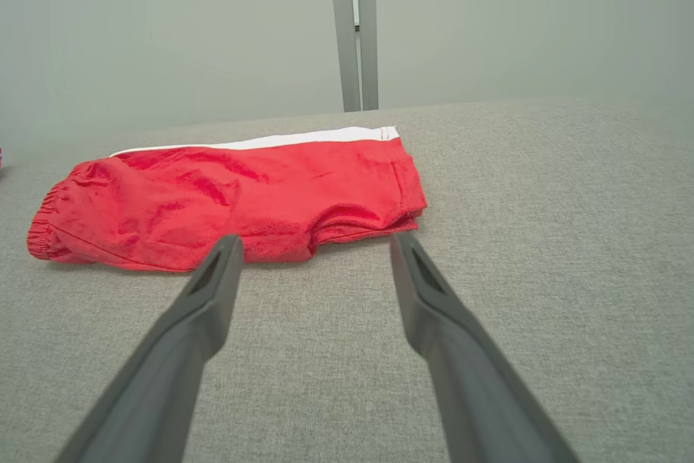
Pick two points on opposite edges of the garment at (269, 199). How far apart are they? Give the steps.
Actual size ≈ 30.7 cm
Endpoints: (32, 223), (420, 184)
Size in the image = √((420 − 32)² + (223 − 184)²) = 390 px
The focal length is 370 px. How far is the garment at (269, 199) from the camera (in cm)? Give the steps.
Depth = focal length × actual size / size in the image = 370 × 30.7 / 390 = 29.1 cm
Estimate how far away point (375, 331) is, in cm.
21.7
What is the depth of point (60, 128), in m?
0.94
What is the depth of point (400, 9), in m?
0.69
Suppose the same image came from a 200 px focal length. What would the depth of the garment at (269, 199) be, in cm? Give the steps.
Depth = focal length × actual size / size in the image = 200 × 30.7 / 390 = 15.7 cm
